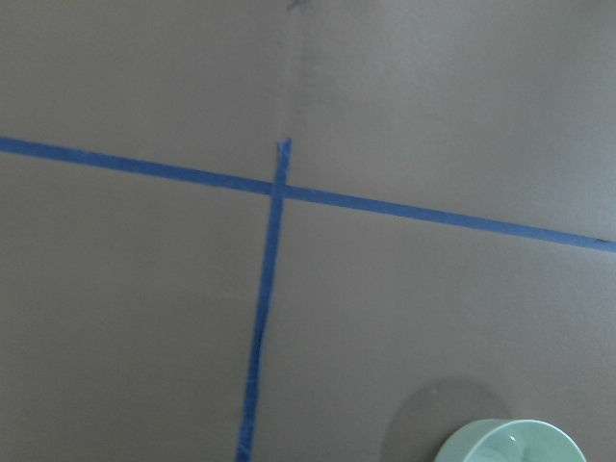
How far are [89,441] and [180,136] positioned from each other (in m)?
0.204

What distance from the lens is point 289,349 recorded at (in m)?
0.314

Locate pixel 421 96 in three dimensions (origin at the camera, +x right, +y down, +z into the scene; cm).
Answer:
(9.3, -11.3, 36.9)

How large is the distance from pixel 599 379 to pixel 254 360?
0.978 ft

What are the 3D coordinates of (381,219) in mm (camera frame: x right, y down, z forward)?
(56, -11, 346)

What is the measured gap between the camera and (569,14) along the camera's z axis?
0.427 metres

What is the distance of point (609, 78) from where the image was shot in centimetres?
43.0

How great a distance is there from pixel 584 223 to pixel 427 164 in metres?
0.161

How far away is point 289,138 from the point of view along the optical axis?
33.4 cm

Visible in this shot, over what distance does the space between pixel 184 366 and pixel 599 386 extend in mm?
344

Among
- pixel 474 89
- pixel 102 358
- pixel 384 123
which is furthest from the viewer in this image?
pixel 474 89

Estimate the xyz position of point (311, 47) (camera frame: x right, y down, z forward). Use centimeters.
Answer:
(0.2, -14.5, 34.8)

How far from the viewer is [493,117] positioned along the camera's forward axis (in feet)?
1.267

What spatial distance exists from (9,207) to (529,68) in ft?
1.405

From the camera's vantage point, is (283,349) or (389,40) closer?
(283,349)

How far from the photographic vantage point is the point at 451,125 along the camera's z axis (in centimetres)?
37.3

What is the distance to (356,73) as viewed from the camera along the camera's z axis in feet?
1.168

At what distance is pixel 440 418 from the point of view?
0.338 meters

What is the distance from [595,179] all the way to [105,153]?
1.354ft

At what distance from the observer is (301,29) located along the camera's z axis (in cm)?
34.8

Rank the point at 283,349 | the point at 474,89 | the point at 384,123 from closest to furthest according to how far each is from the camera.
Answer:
1. the point at 283,349
2. the point at 384,123
3. the point at 474,89

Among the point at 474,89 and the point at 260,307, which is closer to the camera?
the point at 260,307

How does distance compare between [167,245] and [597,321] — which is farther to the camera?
[597,321]
